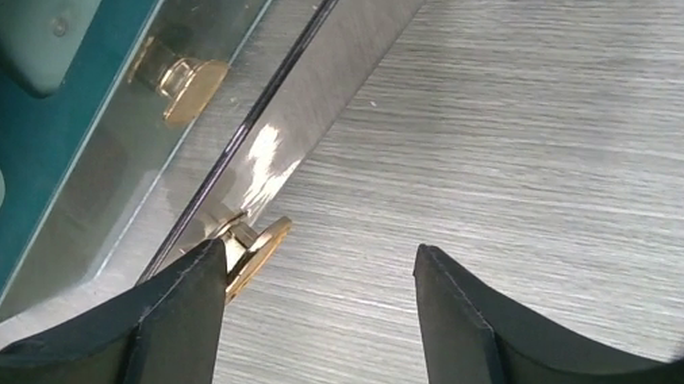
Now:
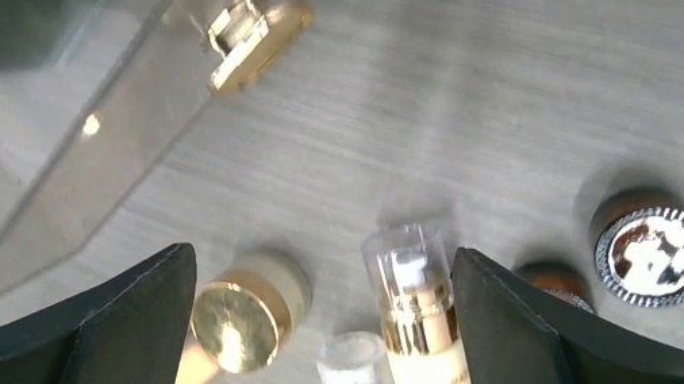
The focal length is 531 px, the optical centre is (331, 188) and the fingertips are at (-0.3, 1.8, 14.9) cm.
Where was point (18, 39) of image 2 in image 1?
[60, 261]
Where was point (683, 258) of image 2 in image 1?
out of view
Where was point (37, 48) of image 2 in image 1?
[77, 262]
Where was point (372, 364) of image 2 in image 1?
out of view
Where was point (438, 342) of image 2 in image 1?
out of view
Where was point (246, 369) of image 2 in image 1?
out of view
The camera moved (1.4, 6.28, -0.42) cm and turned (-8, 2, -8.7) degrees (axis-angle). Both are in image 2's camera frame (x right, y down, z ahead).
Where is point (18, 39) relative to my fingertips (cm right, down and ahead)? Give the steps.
Same point in image 1: (60, 261)
Lens distortion: small
With the camera's turn undone = (60, 261) rotated by (8, -2, 8.7) degrees = (35, 144)
Parallax in y = 144 - 39 = 105 px
Pixels from centre = 144 - 188 = -44 px
Depth = (focal length * move down - pixels from centre * move ahead) / parallax = (531 * 6.28 - (-44) * (-0.42)) / 105 = (3334.68 - 18.48) / 105 = 3316.2 / 105 = 31.6 cm
Right of the camera: about -18.9 cm
Down from the camera: about -8.9 cm
Offset = (right, down, depth) - fingertips = (-18.9, -8.9, 31.6) - (-0.3, 1.8, 14.9) = (-18.6, -10.7, 16.7) cm
Would closing now pinch that exact spot? no
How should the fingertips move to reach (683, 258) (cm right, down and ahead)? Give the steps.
Same point in image 1: out of view, so can't triangulate
Depth: about 21.5 cm
Right of the camera: about 14.4 cm
Down from the camera: about 2.9 cm
Offset = (right, down, depth) - fingertips = (14.4, 2.9, 21.5) - (-0.3, 1.8, 14.9) = (14.7, 1.1, 6.6) cm
Would closing now pinch that exact spot? no
